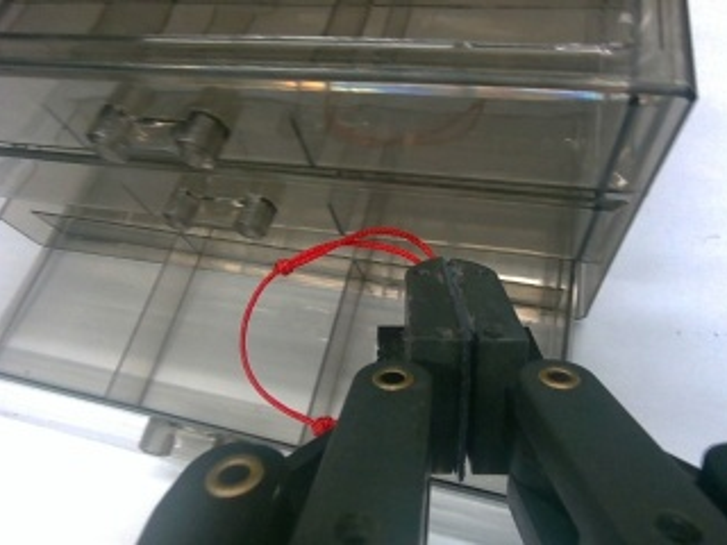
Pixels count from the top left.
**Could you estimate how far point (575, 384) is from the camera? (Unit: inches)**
Approx. 2.7 in

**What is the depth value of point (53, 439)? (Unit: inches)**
Approx. 7.5 in

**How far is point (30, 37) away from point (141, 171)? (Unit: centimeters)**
Approx. 4.0 cm

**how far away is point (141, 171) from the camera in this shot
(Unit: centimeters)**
Approx. 15.2 cm

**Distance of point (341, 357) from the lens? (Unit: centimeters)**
Approx. 17.9 cm

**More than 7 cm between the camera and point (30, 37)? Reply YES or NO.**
YES

